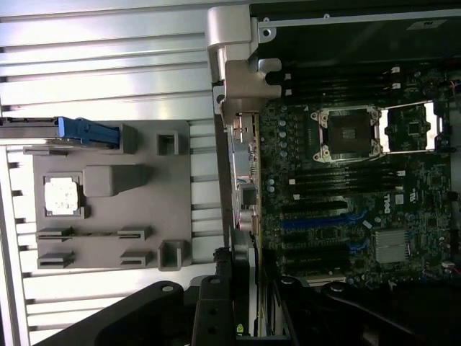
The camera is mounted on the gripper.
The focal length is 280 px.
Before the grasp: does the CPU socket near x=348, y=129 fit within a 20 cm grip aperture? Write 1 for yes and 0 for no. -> 1
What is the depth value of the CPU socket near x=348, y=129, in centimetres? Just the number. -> 38.1
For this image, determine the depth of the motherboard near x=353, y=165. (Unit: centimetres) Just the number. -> 38.4
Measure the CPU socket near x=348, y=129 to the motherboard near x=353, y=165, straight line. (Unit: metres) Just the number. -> 0.049
